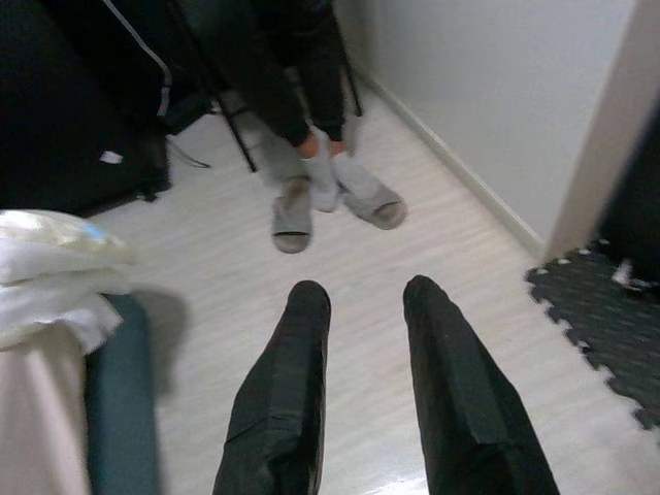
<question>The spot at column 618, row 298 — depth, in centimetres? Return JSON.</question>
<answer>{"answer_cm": 82.4}</answer>
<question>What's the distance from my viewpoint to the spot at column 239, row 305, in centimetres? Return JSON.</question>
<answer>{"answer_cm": 98.7}</answer>
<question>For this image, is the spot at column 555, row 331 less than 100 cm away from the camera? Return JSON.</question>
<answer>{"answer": true}</answer>
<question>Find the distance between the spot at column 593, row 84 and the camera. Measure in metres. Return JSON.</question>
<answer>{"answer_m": 0.588}</answer>
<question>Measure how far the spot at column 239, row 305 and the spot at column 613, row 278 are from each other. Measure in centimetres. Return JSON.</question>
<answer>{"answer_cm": 80.3}</answer>
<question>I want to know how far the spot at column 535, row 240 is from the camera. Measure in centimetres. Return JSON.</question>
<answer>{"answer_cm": 88.0}</answer>
